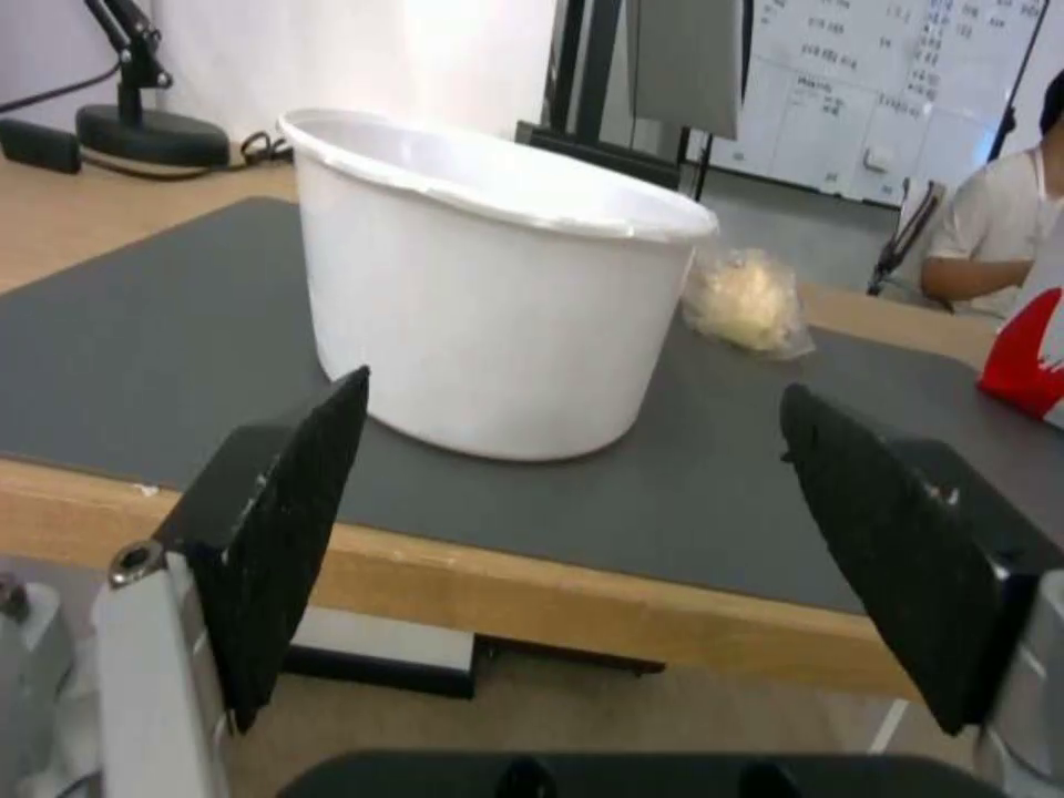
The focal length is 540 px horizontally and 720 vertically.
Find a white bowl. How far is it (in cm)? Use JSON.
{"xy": [487, 277], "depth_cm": 21.7}
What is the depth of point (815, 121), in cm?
279.7
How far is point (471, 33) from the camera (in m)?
0.75
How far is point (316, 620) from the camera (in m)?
1.09
